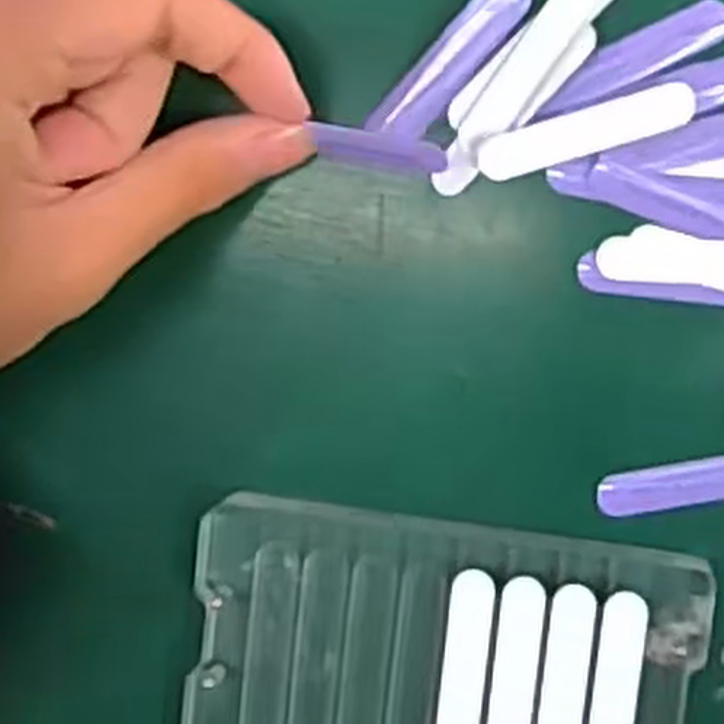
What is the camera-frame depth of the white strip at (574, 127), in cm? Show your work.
Edges: (476, 168), (695, 97)
Actual size across the view ≈ 5.3 cm
Apparent size = √((695 − 476)² + (168 − 97)²) = 230 px
Focal length ≈ 1160 px
Depth = focal length × actual size ÷ apparent size = 1160 × 5.3 ÷ 230 = 26.7 cm
